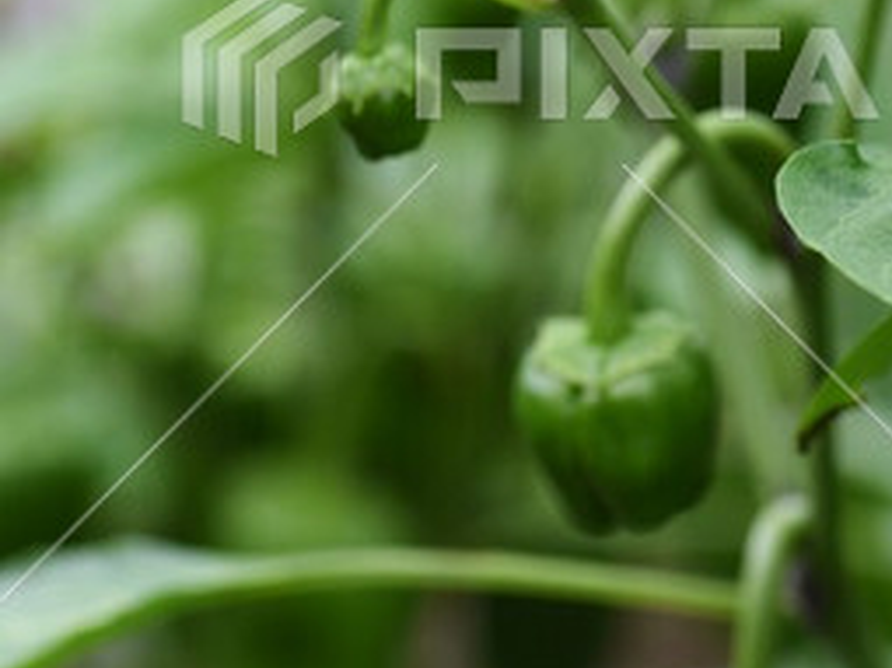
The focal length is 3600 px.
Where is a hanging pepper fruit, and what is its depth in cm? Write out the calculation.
Position in the image: (620, 417)
Edges: (582, 320), (655, 526)
Size in the image = sqrt((655 - 582)^2 + (526 - 320)^2) = 219 px
Physical size: about 2.8 cm
Distance = focal length * physical size / size in the image = 3600 * 2.8 / 219 = 46.0 cm
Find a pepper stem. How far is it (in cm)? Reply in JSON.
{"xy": [757, 655], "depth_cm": 47.6}
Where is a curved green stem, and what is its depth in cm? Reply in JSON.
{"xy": [613, 19], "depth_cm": 41.0}
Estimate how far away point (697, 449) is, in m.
0.465
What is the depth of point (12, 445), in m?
0.662
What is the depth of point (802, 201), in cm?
38.2
